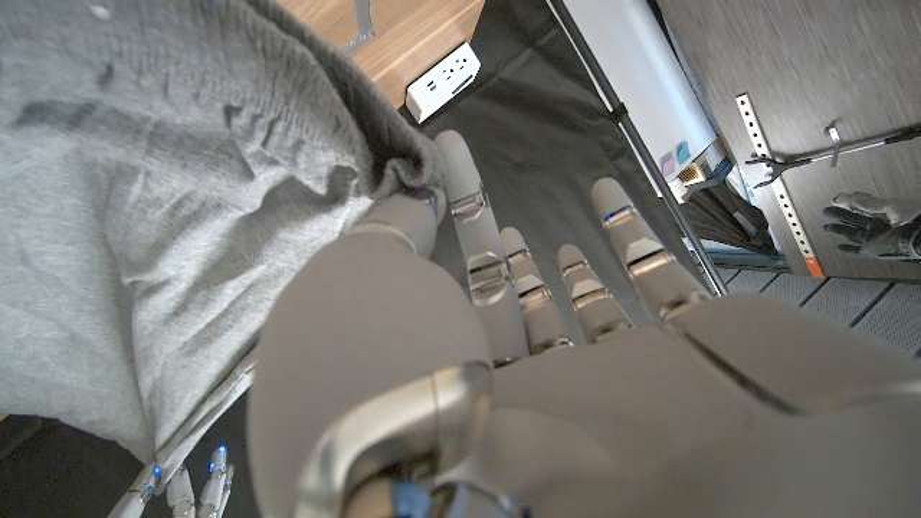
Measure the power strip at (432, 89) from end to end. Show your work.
Actual span: about 15.2 cm
Edges: (409, 108), (476, 56)
Span in pixels = sqrt((476 - 409)^2 + (108 - 56)^2) = 85 px
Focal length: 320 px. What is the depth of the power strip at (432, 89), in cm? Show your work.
Depth = focal length * actual span / span in pixels = 320 * 15.2 / 85 = 57.2 cm
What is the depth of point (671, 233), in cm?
69.7
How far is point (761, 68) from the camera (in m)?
1.038
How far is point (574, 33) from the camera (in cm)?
61.6
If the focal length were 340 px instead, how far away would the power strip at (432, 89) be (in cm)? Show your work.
Depth = focal length * actual span / span in pixels = 340 * 15.2 / 85 = 60.8 cm
